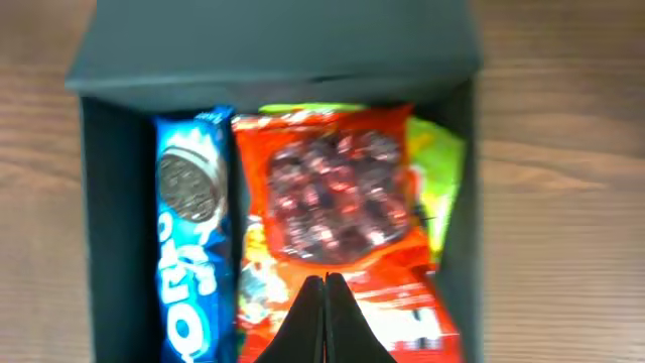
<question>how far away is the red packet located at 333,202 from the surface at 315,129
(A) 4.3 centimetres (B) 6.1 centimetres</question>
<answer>(A) 4.3 centimetres</answer>
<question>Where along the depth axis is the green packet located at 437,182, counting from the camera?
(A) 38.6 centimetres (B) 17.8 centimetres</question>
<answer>(B) 17.8 centimetres</answer>
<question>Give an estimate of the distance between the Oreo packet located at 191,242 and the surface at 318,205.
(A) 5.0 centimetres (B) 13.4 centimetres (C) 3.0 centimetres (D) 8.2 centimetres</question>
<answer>(D) 8.2 centimetres</answer>
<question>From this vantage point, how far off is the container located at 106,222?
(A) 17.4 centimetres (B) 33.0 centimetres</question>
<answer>(A) 17.4 centimetres</answer>
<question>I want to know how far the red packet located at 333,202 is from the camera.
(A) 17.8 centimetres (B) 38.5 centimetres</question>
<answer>(A) 17.8 centimetres</answer>
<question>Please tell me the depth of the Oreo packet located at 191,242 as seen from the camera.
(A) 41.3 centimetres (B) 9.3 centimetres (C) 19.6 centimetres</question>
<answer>(C) 19.6 centimetres</answer>
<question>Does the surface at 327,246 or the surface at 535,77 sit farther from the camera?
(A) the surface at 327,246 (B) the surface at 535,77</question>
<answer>(B) the surface at 535,77</answer>
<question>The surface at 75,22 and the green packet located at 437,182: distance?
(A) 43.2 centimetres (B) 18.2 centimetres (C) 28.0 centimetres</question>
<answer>(C) 28.0 centimetres</answer>
